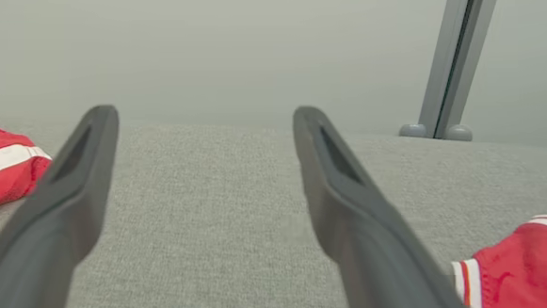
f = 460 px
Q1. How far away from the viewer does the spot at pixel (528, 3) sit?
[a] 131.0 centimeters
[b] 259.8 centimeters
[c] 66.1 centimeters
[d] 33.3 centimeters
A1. c

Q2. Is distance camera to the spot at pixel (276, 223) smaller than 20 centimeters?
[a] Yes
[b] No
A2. b

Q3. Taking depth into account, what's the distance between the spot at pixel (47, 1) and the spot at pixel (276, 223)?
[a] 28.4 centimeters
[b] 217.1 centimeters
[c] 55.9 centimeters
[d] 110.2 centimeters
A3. c

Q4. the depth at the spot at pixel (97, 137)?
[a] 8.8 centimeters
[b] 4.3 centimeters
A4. a

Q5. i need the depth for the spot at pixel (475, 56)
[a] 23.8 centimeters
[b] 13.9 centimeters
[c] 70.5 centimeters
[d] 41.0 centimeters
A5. c

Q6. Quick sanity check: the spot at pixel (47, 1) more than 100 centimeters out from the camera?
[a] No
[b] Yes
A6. a

